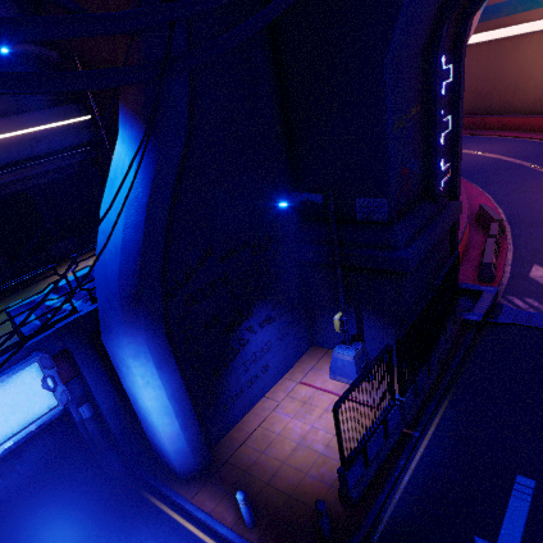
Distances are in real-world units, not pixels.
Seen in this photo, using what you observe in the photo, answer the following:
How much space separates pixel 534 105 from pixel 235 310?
39.4 meters

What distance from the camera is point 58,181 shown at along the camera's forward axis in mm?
15033

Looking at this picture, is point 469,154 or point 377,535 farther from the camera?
point 469,154

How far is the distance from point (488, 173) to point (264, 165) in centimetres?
2447

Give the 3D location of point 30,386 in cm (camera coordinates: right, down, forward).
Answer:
(-508, 244, 838)

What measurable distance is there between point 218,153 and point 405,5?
494cm

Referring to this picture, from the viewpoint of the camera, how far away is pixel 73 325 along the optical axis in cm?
920

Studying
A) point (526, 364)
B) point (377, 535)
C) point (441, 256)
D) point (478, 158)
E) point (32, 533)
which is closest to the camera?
point (377, 535)

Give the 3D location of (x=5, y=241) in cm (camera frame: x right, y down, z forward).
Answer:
(-891, -95, 1382)

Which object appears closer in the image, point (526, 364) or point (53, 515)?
point (53, 515)

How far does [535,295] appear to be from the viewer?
1516cm

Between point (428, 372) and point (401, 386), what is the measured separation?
1989 millimetres

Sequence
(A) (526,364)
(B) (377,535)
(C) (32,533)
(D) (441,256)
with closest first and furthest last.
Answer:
(B) (377,535) < (C) (32,533) < (A) (526,364) < (D) (441,256)

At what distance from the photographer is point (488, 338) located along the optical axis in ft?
43.9

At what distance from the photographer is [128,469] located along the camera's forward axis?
36.0 feet

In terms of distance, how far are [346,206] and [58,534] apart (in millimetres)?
11397

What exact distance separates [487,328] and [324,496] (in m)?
8.46

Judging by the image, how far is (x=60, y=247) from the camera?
14880mm

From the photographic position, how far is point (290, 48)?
1096 centimetres

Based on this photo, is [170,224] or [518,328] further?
[518,328]

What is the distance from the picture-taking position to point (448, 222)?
502 inches

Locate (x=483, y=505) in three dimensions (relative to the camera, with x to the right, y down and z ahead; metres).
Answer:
(4.54, 5.02, 8.35)

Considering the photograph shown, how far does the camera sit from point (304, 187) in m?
12.5
